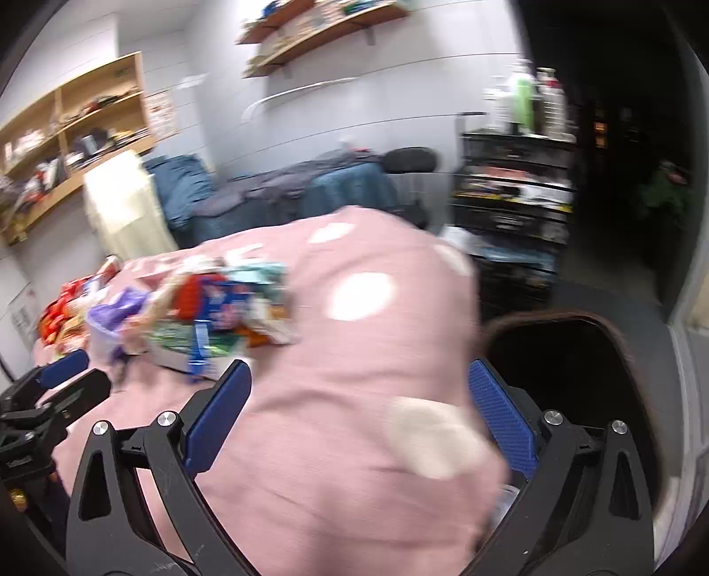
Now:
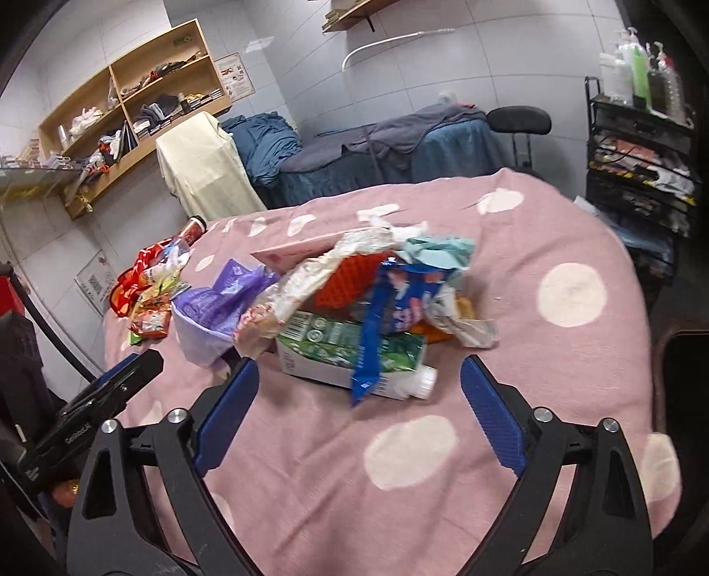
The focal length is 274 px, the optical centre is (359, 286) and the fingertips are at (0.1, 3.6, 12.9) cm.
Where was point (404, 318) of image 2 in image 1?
[218, 318]
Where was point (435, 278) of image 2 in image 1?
[239, 290]
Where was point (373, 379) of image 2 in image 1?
[201, 363]
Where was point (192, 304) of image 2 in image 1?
[96, 314]
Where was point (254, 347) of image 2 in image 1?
[139, 346]
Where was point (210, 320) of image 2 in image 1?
[108, 325]
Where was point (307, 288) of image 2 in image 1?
[158, 298]
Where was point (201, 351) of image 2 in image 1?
[103, 349]
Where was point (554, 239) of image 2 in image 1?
[358, 256]
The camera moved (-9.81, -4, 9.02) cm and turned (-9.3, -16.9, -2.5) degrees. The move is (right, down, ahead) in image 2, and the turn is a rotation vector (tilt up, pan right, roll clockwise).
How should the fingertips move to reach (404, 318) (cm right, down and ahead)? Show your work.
Same point in image 1: (218, 318)
Lens distortion: too large to triangulate
Depth ≈ 20.4 cm
Right of the camera = (x − centre x) × depth ÷ focal length = (404 − 359) × 20.4 ÷ 274 = 3.4 cm
Down from the camera = (y − centre y) × depth ÷ focal length = (318 − 286) × 20.4 ÷ 274 = 2.4 cm
From the fingertips = (right, down, depth) − fingertips = (3.4, 2.4, 20.4) − (0.1, 3.6, 12.9) = (3.3, -1.2, 7.5) cm
Between the fingers? no
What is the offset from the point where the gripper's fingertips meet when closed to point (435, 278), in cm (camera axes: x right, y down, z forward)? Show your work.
Same point in image 1: (239, 290)
Lens distortion: too large to triangulate
Depth ≈ 20.6 cm
Right of the camera ≈ 5.9 cm
Down from the camera ≈ -0.6 cm
From the fingertips = (right, down, depth) − fingertips = (5.9, -0.6, 20.6) − (0.1, 3.6, 12.9) = (5.8, -4.2, 7.7) cm
Between the fingers? no
